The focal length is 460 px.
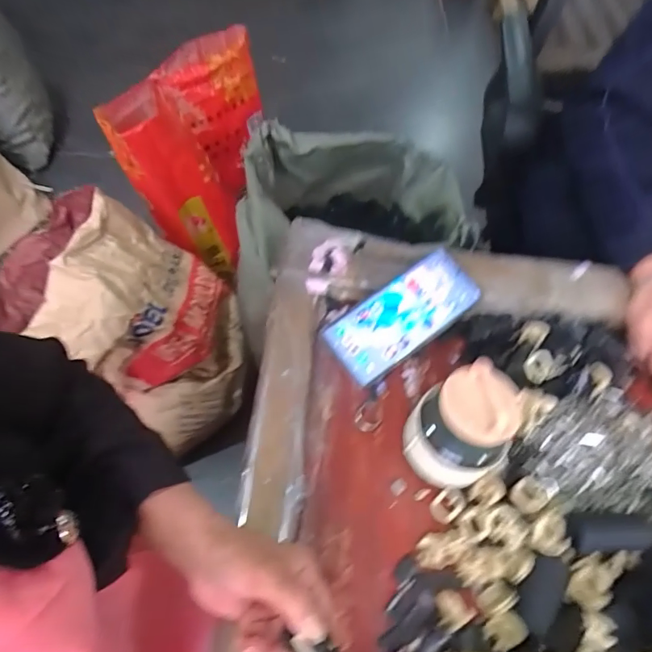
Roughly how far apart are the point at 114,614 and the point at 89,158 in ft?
5.928

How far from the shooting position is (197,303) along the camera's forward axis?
2.886 ft

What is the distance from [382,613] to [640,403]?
332mm

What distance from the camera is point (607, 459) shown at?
1.343 ft

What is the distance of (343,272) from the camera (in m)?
0.510

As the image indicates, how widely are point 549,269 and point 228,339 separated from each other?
663 millimetres

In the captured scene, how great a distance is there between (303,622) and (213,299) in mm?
698

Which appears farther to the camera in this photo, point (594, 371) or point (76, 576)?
point (594, 371)

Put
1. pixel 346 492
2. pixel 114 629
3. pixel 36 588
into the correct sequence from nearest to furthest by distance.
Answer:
pixel 36 588 < pixel 114 629 < pixel 346 492

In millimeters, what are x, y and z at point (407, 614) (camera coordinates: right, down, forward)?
(63, 224, 354)

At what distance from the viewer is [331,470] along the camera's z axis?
41.5 centimetres

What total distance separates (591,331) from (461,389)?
0.252 m

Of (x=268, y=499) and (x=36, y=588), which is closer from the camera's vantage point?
(x=36, y=588)

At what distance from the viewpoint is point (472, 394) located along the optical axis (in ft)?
1.117

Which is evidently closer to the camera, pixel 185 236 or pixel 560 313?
pixel 560 313

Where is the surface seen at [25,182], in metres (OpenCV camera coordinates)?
(-0.949, -0.452, 1.439)

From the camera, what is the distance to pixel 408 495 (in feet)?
1.322

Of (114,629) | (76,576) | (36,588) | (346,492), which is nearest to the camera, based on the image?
(36,588)

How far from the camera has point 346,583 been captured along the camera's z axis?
0.366m

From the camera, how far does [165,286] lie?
857 mm

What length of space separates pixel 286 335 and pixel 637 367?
0.378 metres

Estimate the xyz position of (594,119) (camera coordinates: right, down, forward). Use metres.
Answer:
(0.307, -0.236, 0.522)

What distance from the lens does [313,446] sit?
424 mm
